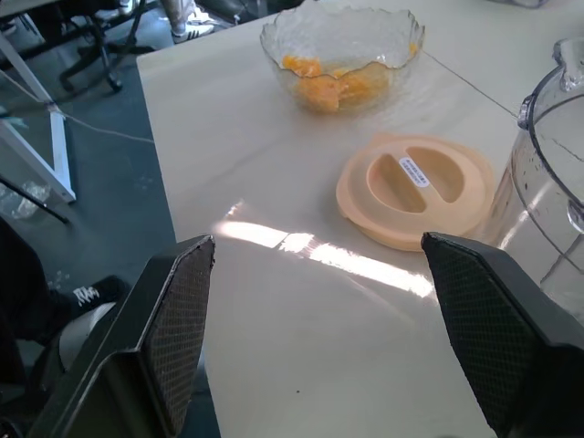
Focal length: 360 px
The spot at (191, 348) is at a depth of 8 centimeters.
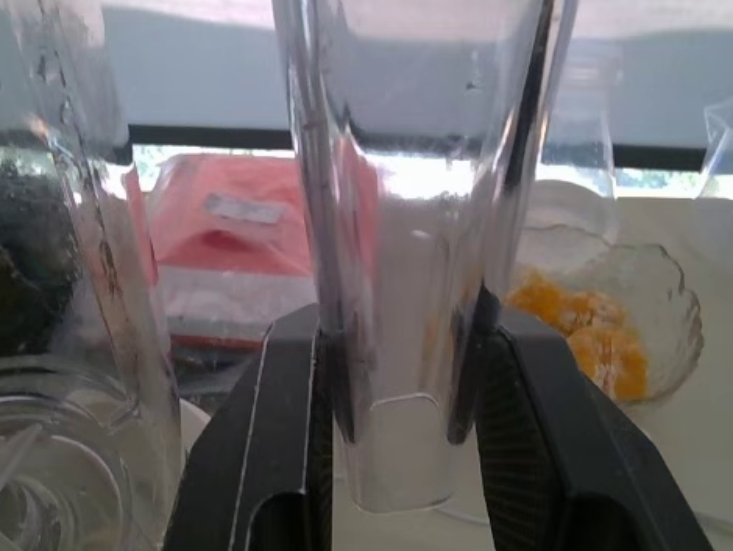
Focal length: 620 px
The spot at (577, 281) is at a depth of 44 centimeters.
